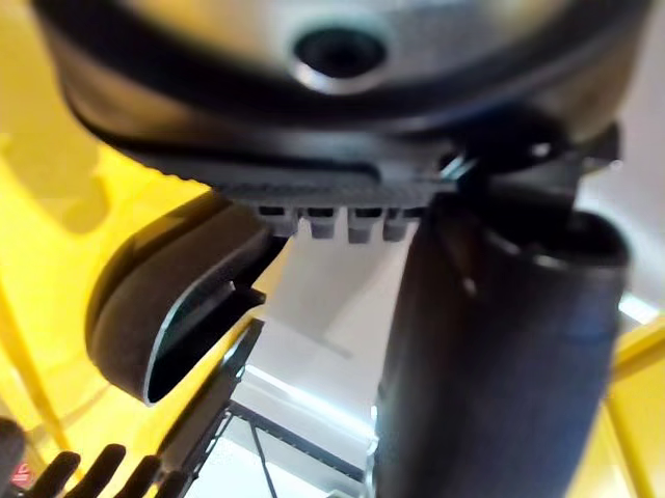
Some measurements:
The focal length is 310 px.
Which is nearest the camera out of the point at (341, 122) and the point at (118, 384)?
The point at (341, 122).
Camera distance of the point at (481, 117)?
About 4.9 cm.
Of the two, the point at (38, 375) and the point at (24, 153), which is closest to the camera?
The point at (24, 153).
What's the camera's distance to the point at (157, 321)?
About 16.3 cm.
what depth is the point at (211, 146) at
About 5.6 cm.
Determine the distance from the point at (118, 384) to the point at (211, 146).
About 18.3 cm.
